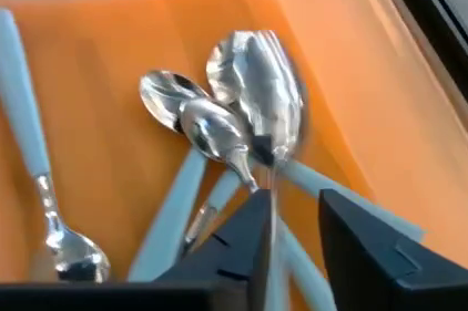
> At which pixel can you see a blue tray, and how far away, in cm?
not found
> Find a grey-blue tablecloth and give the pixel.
not visible
